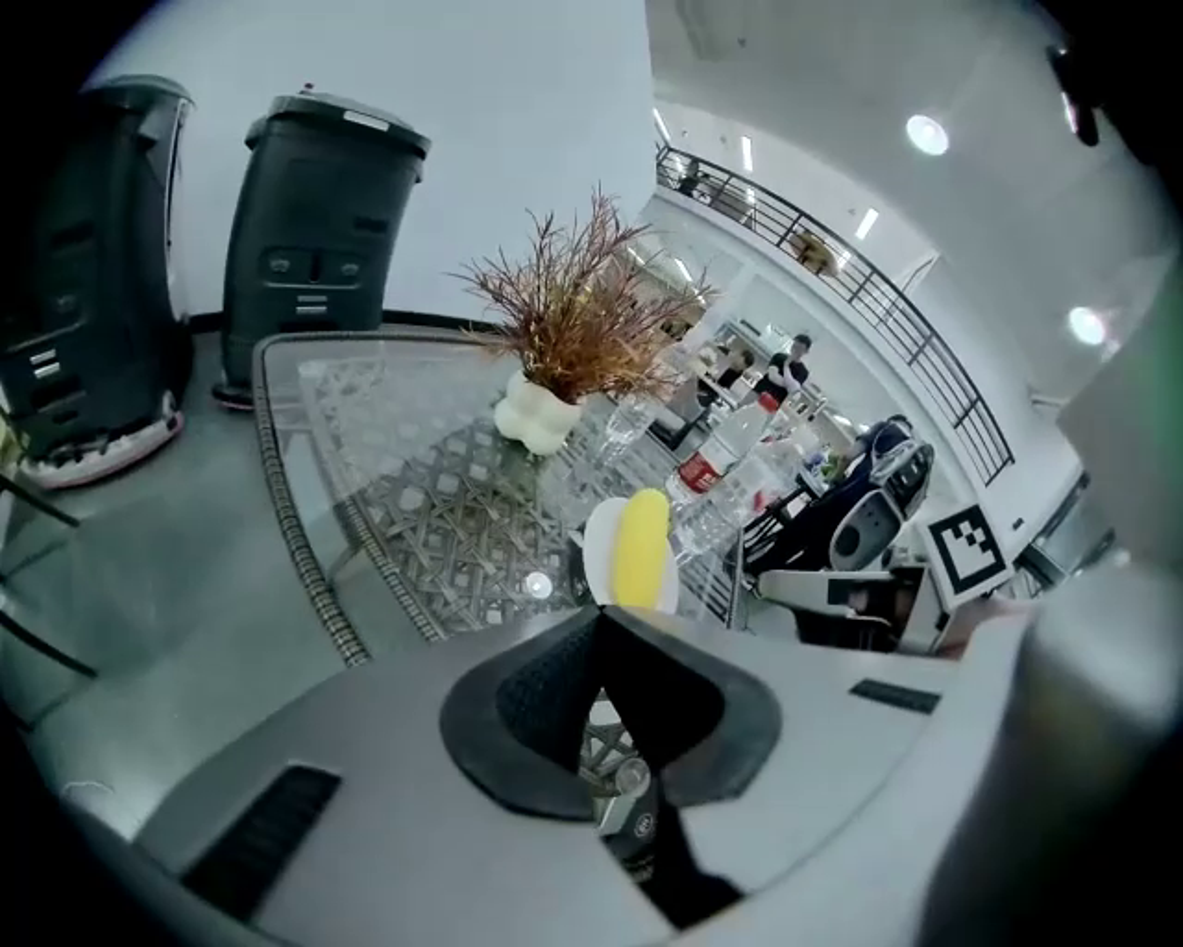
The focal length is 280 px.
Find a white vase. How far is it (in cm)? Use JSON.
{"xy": [527, 415], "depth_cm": 30.6}
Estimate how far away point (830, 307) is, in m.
2.995
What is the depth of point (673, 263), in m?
3.988
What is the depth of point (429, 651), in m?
0.063
